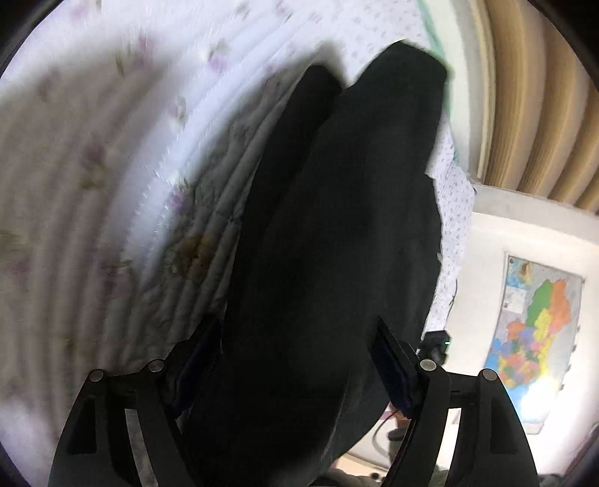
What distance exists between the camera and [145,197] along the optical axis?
6.5 cm

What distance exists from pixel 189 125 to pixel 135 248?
4.8 centimetres

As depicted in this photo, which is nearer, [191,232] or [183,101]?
[183,101]

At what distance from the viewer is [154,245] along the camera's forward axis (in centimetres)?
7.4

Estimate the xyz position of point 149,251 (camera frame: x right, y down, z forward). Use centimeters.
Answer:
(-5.3, -0.1, 7.3)

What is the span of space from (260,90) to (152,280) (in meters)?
0.096

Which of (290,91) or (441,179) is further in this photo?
(441,179)

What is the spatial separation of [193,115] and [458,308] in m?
1.192

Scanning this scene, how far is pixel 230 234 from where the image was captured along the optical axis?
10.5 cm

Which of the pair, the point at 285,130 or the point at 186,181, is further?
the point at 285,130

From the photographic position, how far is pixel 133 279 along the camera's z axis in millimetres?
69

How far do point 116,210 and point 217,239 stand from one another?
0.158 feet

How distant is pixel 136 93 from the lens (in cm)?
4.8

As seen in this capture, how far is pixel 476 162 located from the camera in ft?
2.282

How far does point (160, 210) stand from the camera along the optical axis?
7.2cm

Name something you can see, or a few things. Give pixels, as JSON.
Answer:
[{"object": "black garment", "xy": [337, 225]}, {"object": "coloured map", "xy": [535, 330]}]

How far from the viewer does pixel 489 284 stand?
812 mm

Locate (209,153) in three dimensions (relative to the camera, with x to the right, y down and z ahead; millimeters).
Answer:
(-34, -40, 82)
